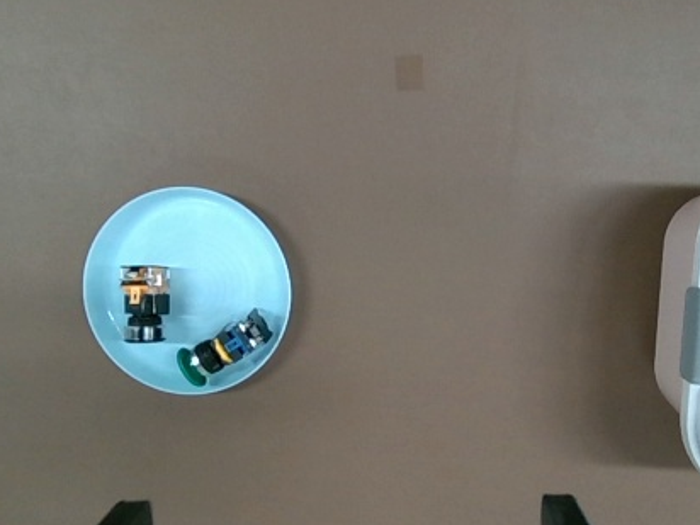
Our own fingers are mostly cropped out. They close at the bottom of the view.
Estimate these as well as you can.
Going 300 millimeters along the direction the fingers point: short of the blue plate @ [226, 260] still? Yes
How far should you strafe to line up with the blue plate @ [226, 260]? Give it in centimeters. Left 13.8 centimeters
